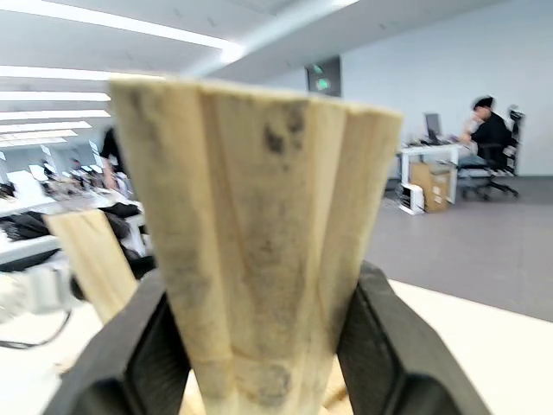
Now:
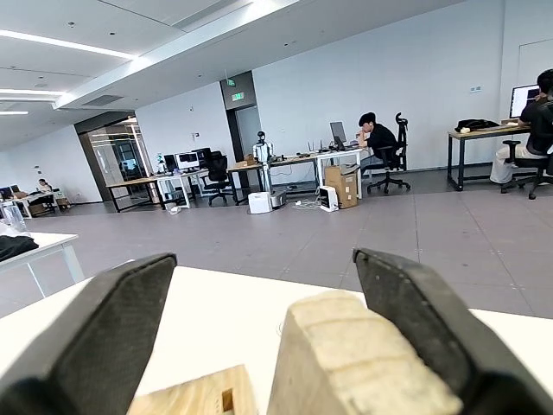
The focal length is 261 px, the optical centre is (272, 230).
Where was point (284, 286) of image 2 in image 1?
hidden
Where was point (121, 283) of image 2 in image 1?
on the gripper
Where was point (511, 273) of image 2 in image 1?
out of view
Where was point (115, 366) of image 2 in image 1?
on the gripper
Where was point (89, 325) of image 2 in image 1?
on the gripper
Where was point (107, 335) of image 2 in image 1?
on the gripper
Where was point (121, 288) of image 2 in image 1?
on the gripper
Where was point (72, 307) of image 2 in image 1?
on the gripper
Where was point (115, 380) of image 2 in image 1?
on the gripper
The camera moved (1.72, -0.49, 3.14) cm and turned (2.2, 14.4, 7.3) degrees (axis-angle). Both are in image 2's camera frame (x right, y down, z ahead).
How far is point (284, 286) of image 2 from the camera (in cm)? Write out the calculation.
Match in image 1: hidden, so can't triangulate
Depth by eye ≈ 44.4 cm
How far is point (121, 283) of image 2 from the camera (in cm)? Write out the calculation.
Match in image 1: it moves with the camera, so can't triangulate
Depth by eye ≈ 7.3 cm
